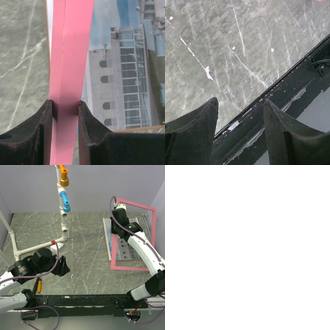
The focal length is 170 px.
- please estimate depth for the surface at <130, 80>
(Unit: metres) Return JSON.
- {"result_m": 0.410}
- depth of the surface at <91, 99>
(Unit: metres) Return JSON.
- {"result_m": 0.393}
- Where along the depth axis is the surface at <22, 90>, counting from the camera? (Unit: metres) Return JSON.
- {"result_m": 0.372}
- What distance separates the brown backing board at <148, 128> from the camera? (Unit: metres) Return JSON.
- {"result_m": 0.415}
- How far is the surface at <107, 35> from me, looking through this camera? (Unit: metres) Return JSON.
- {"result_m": 0.402}
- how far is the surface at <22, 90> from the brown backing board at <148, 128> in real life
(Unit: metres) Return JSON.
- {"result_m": 0.302}
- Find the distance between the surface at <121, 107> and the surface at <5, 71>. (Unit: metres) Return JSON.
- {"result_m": 0.270}
